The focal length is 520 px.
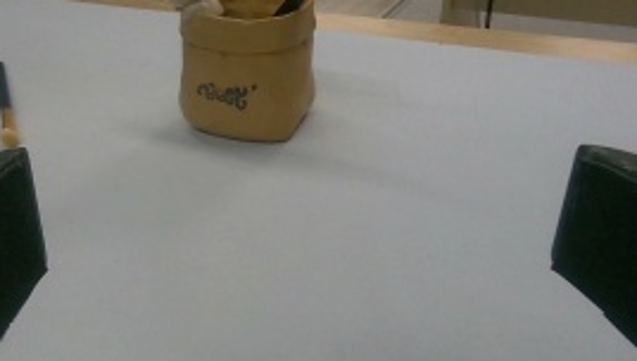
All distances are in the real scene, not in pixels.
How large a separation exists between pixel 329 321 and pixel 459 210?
3.69 inches

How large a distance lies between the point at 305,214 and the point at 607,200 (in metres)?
0.189

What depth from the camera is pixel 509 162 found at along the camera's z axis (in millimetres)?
293

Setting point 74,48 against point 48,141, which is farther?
point 74,48

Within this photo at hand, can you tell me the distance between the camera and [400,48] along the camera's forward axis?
0.428 metres

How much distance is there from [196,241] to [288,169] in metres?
0.073

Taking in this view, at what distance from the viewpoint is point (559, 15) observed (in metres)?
1.482

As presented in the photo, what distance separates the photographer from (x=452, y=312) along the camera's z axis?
20.8cm

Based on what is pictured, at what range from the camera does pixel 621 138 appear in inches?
12.18

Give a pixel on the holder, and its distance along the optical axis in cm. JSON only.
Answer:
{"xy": [246, 62], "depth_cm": 28.1}

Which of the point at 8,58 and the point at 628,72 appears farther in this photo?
the point at 8,58

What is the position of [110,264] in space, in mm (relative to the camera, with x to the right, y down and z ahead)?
(-95, 39, 228)

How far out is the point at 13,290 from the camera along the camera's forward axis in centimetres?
7.5

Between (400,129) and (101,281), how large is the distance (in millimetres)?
195

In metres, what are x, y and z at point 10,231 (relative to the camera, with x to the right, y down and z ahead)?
(-0.048, 0.008, 0.075)

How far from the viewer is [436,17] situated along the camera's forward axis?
8.130 ft

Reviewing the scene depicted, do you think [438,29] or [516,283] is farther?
[438,29]

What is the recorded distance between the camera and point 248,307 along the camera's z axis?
20.9 cm
